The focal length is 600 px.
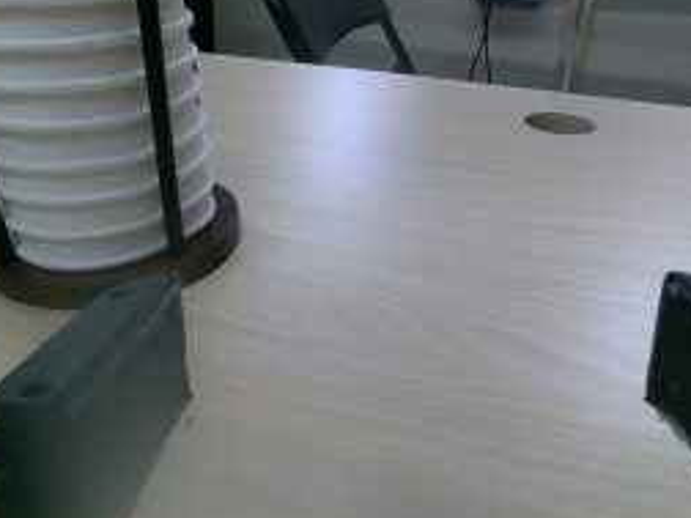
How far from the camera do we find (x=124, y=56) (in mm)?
197

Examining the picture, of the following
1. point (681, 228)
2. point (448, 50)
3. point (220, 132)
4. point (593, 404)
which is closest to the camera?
point (593, 404)

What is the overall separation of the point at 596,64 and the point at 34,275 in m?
1.513

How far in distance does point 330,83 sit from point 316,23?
14.73 inches

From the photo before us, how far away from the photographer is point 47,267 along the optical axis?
227mm

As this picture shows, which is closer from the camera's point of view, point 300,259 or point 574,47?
point 300,259

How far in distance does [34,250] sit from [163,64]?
88 mm

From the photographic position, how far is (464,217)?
0.950 ft

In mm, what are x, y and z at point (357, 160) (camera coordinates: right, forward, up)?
(8, 355, 59)

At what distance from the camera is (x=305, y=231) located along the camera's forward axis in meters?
0.279

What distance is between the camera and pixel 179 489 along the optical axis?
6.19 inches

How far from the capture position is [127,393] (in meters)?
0.080

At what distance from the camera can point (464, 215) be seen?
29.2 cm

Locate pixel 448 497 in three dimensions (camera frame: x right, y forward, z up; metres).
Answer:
(0.027, 0.153, -0.062)

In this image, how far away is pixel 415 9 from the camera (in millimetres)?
1551

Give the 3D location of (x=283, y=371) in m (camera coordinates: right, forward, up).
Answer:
(-0.020, 0.196, -0.037)

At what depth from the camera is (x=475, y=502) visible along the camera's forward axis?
0.152m

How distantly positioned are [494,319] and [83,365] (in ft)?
0.562

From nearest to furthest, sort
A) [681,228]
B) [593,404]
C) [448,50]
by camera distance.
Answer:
[593,404], [681,228], [448,50]

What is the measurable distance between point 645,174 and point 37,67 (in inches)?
12.08

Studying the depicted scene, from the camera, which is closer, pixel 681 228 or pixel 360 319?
pixel 360 319

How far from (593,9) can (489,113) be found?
3.896 ft
